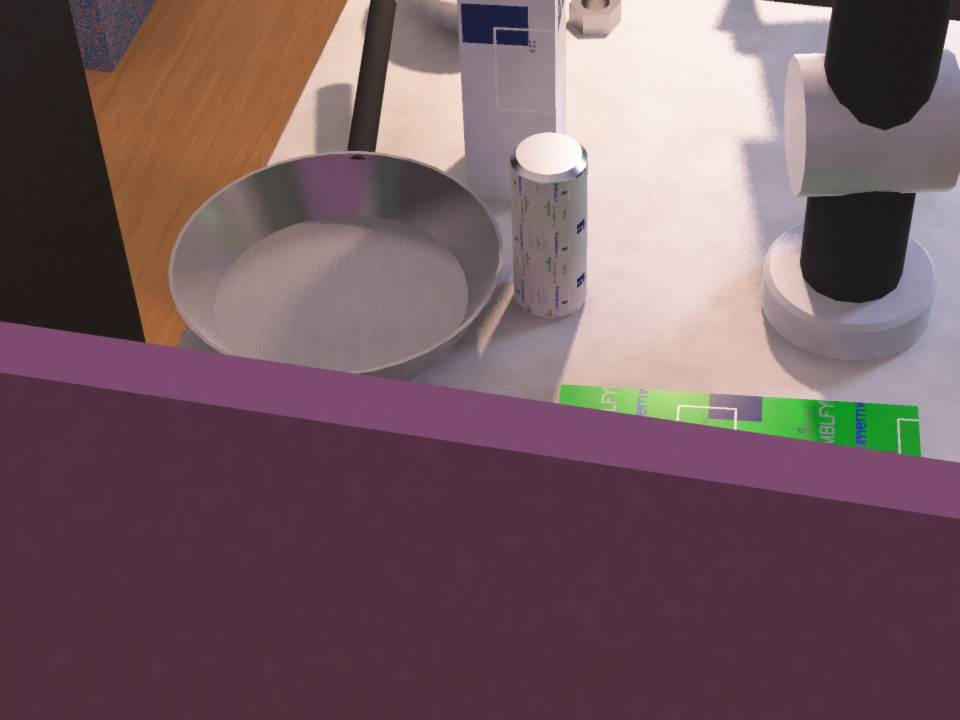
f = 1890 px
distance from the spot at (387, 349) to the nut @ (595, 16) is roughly 0.4m
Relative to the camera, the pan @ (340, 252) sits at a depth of 1.4m.
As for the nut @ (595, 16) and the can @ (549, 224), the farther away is the nut.
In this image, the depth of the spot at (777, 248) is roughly 1.4m.
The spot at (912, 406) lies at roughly 1.3m from the camera.
